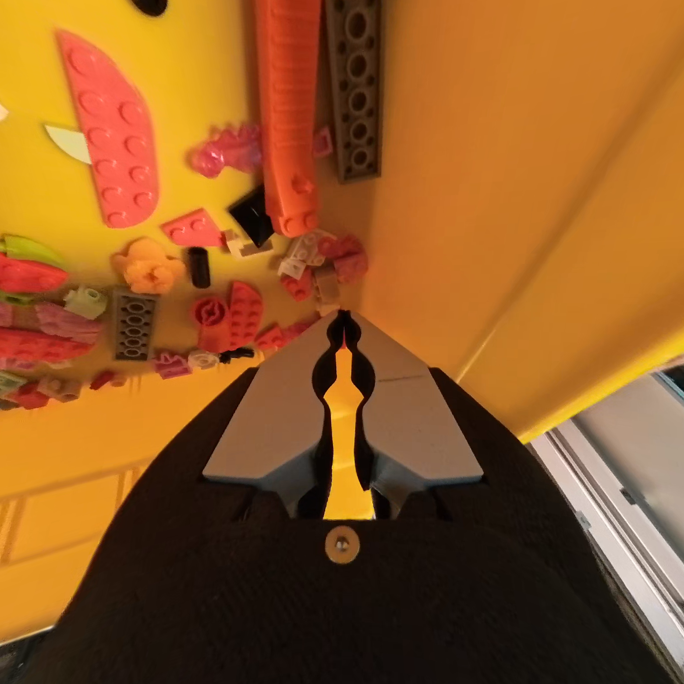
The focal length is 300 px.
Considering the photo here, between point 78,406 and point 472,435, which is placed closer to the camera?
point 472,435

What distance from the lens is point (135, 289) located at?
0.371 ft

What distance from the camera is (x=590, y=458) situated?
3.31 metres

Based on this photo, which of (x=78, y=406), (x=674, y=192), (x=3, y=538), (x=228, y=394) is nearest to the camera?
(x=674, y=192)

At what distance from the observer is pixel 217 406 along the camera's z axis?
0.08 m

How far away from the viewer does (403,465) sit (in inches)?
2.61

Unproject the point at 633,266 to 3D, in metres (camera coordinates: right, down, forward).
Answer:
(0.044, -0.011, 0.044)

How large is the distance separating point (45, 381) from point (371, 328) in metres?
0.16

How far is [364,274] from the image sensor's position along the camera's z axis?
0.482ft

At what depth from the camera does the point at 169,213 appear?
0.338ft

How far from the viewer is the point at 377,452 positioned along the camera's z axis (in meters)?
0.07

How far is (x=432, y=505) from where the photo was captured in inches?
2.32

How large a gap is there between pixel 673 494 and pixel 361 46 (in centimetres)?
442.4

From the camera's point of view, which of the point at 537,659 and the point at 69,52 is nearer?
the point at 537,659

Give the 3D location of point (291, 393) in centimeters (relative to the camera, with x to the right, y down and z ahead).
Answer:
(-1.5, 1.5, 8.6)

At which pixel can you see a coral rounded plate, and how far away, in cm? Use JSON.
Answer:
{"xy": [110, 127], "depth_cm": 8.0}

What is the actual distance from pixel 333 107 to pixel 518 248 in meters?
0.07

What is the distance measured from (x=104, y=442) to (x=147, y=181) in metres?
0.13
